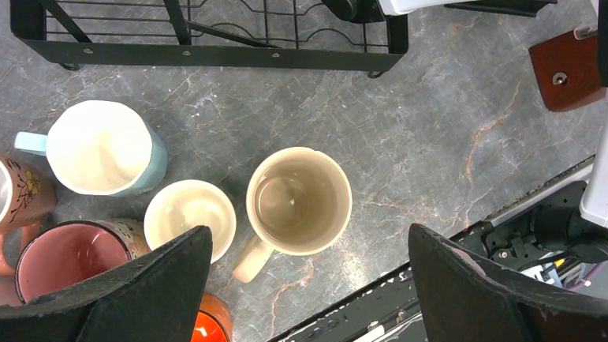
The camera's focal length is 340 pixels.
Prompt: If y coordinates were measured upward from the bottom edge of the photo, which of the light blue cup located at (102,148) or the pink cup located at (83,248) would have the smaller y?
Response: the pink cup

Prompt: Turn the picture a quarter turn clockwise: would the beige cup located at (299,191) be below or above the light blue cup located at (102,148)?
Response: below

Prompt: If a text caption were centered exactly between the beige cup located at (299,191) and the light blue cup located at (102,148), on which side of the caption would the light blue cup located at (102,148) be: right or left?
Response: left

Prompt: If the items were numbered upward starting from the bottom of the picture, which of the light blue cup located at (102,148) or the pink cup located at (83,248) gets the smaller number?
Response: the pink cup

